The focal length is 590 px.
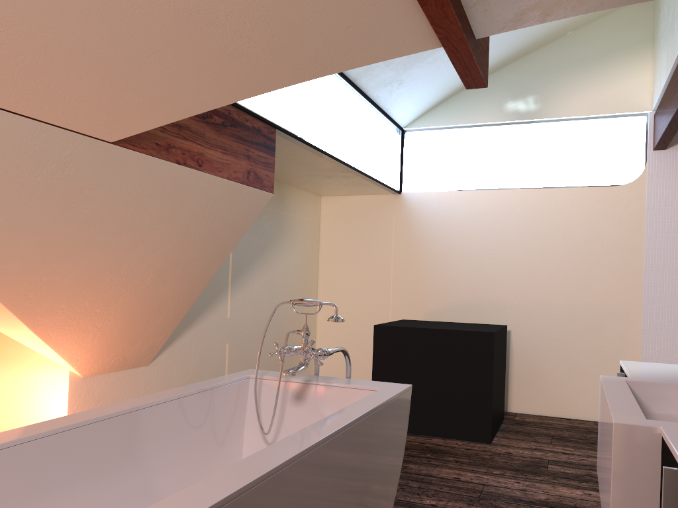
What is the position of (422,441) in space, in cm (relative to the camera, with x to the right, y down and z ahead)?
(57, 113, 405)

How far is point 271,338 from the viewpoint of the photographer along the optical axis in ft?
16.0

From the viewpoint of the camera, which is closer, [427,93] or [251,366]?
[251,366]

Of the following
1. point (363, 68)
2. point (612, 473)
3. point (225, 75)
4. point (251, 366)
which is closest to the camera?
point (612, 473)

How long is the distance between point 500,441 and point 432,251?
73.1 inches

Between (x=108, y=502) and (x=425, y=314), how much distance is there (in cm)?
381

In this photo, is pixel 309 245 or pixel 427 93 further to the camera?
pixel 309 245

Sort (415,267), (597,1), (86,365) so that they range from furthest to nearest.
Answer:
(415,267) → (86,365) → (597,1)

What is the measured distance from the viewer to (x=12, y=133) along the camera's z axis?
1.75m

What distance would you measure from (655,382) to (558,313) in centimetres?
349

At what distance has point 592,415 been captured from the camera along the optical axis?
4810 millimetres

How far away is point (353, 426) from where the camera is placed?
186 centimetres

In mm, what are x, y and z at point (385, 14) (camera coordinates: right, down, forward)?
(164, -923, 2056)

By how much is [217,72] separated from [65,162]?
0.59 m

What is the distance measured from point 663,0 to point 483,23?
2830 mm

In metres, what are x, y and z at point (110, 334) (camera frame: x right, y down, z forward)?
(-1.14, 0.28, 2.92)

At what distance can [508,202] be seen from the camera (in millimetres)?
5077

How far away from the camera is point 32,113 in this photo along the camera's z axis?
1.75 m

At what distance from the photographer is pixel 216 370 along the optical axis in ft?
13.6

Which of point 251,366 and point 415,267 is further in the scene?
point 415,267

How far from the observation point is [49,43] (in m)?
1.54

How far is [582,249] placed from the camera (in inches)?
191

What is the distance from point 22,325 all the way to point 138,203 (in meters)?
0.68
